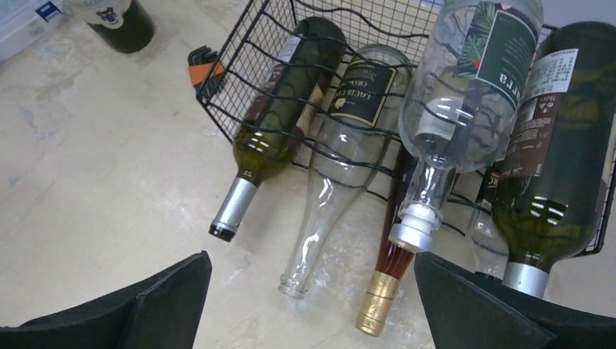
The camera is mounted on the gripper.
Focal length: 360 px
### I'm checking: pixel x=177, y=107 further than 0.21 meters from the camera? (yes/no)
Yes

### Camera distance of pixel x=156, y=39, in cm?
Approximately 54.0 centimeters

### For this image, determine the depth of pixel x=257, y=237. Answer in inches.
Approximately 17.3 inches

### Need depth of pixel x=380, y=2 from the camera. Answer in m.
Approximately 0.532 meters

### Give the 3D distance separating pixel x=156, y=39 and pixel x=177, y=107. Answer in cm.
Approximately 12.6 centimeters

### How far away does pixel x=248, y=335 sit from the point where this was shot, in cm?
Approximately 40.8 centimeters

